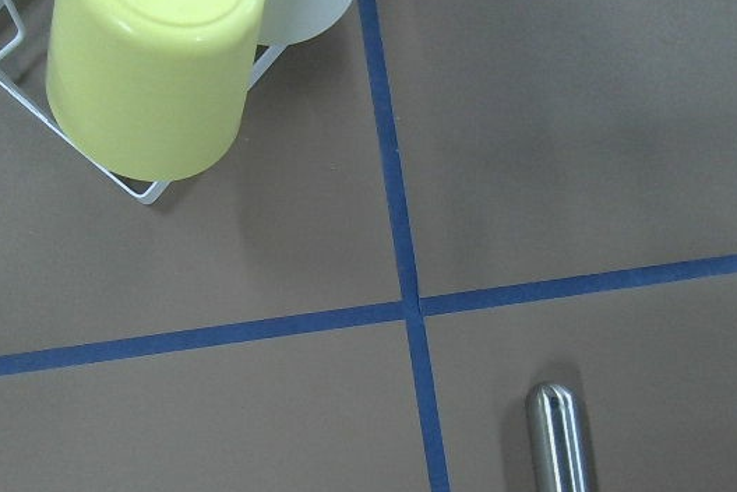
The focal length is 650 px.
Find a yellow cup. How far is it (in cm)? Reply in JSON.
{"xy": [150, 58], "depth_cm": 19.1}
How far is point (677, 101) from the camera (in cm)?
35.0
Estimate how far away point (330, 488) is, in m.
0.329
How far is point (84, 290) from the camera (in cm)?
33.2
